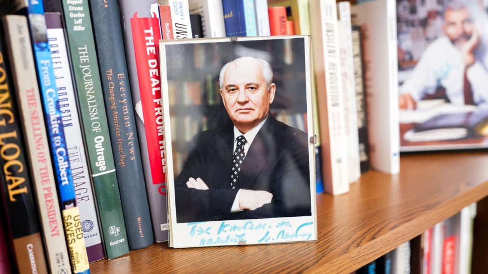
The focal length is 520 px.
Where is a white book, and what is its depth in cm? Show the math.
Position in the image: (75, 140)
Edges: (59, 17), (96, 257)
Apparent span = sqrt((96 - 59)^2 + (257 - 17)^2) = 243 px
Actual span ≈ 21.2 cm
Depth = focal length * actual span / apparent span = 520 * 21.2 / 243 = 45.4 cm
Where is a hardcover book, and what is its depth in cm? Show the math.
Position in the image: (37, 150)
Edges: (18, 23), (61, 271)
Apparent span = sqrt((61 - 18)^2 + (271 - 23)^2) = 252 px
Actual span ≈ 20.1 cm
Depth = focal length * actual span / apparent span = 520 * 20.1 / 252 = 41.5 cm
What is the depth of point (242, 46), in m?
0.481
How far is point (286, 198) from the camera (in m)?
0.484
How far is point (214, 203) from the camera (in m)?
0.481
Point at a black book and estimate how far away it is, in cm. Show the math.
Position in the image: (361, 99)
Edges: (355, 25), (365, 171)
Apparent span = sqrt((365 - 355)^2 + (171 - 25)^2) = 146 px
Actual span ≈ 18.4 cm
Depth = focal length * actual span / apparent span = 520 * 18.4 / 146 = 65.5 cm
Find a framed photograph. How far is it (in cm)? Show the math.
Position in the image: (238, 140)
Edges: (234, 39), (244, 243)
Apparent span = sqrt((244 - 234)^2 + (243 - 39)^2) = 204 px
Actual span ≈ 19.1 cm
Depth = focal length * actual span / apparent span = 520 * 19.1 / 204 = 48.7 cm
